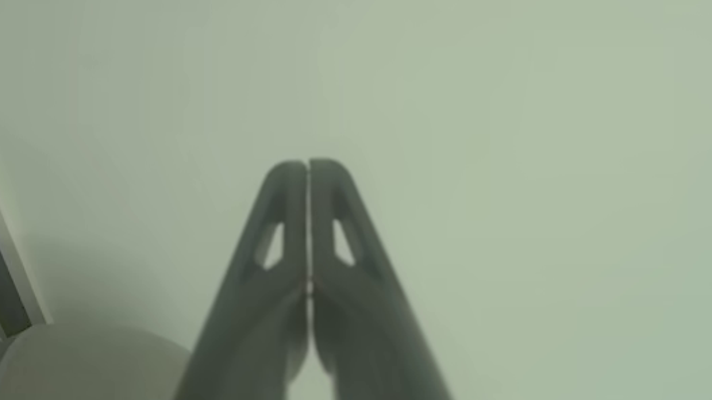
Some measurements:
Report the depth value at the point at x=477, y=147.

About 30.2 inches

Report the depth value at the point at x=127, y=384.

About 28.7 inches

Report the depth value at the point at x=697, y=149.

About 30.0 inches

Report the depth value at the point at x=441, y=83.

About 28.2 inches

